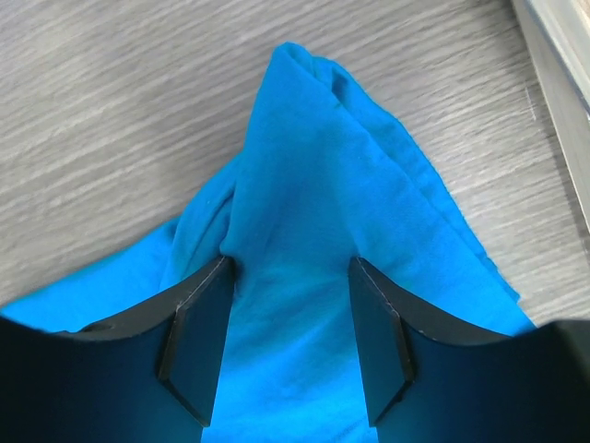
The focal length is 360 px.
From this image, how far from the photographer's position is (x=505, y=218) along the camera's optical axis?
14.9 centimetres

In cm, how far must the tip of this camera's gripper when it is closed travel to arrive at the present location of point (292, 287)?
1.0

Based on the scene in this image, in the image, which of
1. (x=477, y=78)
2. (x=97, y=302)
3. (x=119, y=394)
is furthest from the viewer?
(x=97, y=302)

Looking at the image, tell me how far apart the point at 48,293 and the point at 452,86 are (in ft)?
0.641

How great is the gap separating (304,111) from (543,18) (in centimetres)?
8.1

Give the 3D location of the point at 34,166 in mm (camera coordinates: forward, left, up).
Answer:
(155, 114, 24)

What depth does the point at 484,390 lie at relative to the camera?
0.163ft

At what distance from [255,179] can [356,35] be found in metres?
0.068

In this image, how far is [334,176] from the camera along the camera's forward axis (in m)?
0.133

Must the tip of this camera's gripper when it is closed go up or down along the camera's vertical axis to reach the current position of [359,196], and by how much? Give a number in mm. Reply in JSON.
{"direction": "up", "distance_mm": 27}

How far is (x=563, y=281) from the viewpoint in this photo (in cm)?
15.4

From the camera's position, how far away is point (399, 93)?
14.2 cm

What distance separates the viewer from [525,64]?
0.451 ft

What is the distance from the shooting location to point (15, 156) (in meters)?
0.155

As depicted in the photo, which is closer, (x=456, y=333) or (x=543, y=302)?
(x=456, y=333)

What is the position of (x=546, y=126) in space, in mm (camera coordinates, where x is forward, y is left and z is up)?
(141, -99, 37)

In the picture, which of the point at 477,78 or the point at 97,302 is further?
the point at 97,302

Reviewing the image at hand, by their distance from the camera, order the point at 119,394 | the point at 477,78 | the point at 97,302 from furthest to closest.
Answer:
the point at 97,302 → the point at 477,78 → the point at 119,394

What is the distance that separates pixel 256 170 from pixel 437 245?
7.6 centimetres

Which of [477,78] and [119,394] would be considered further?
[477,78]

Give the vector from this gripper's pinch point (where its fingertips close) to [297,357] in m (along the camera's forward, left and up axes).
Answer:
(0.009, -0.003, -0.042)

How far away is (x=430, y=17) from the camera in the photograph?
0.446ft

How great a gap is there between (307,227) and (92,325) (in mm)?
83

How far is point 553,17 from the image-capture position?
110 millimetres

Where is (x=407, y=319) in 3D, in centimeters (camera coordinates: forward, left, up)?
(8.1, -2.5, -2.2)

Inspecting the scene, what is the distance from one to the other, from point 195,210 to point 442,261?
10.0 centimetres

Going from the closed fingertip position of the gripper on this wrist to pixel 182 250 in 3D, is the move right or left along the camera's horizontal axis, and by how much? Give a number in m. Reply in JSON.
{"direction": "left", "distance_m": 0.043}
